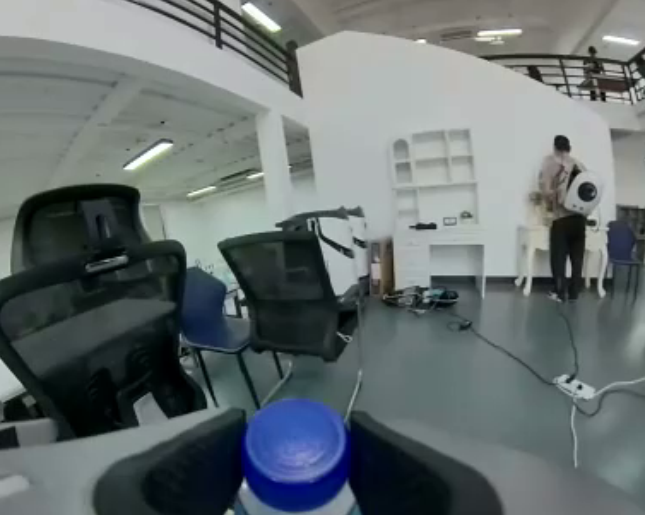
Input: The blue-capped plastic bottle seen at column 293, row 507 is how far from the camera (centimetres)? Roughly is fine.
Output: 6 cm
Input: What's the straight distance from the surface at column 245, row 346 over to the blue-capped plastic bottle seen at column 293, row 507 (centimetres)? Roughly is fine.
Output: 133 cm
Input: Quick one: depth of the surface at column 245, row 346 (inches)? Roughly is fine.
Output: 50 in
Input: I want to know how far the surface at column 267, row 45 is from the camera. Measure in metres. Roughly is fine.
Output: 3.07 m
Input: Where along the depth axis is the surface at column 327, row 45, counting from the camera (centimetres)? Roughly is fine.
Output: 320 cm
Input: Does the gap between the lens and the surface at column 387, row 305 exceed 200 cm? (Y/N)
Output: Y
